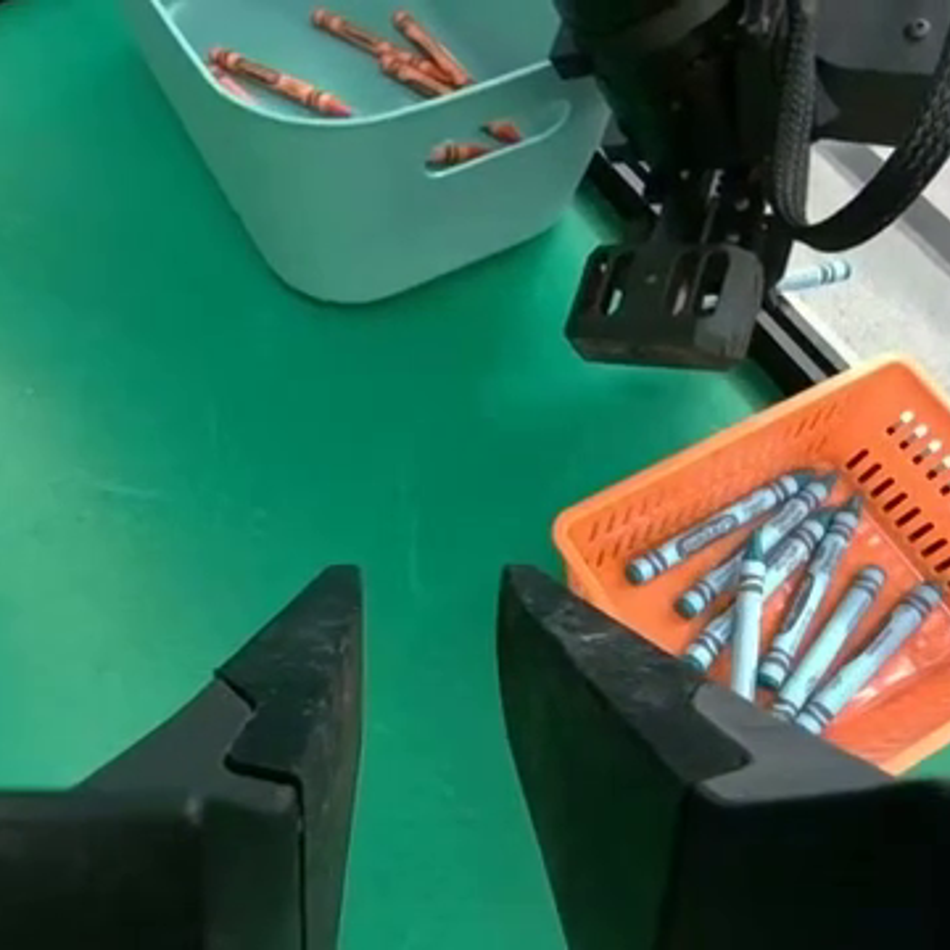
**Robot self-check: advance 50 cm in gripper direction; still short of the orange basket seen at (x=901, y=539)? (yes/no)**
No.

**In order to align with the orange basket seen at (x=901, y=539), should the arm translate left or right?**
right

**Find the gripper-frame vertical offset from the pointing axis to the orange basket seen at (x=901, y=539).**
Down 8.4 cm.

